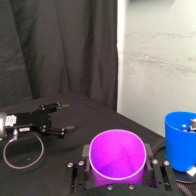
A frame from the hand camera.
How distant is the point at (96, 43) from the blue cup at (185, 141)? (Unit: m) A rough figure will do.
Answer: 0.78 meters
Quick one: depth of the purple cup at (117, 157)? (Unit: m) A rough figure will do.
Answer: 0.17 meters
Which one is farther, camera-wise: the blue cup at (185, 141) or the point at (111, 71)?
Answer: the point at (111, 71)
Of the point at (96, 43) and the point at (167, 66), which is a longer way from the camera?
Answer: the point at (96, 43)
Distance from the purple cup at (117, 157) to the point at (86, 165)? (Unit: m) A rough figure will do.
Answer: 0.04 meters
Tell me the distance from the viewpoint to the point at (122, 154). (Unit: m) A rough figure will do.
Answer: 0.17 meters
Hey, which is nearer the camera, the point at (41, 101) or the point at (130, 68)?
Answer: the point at (41, 101)
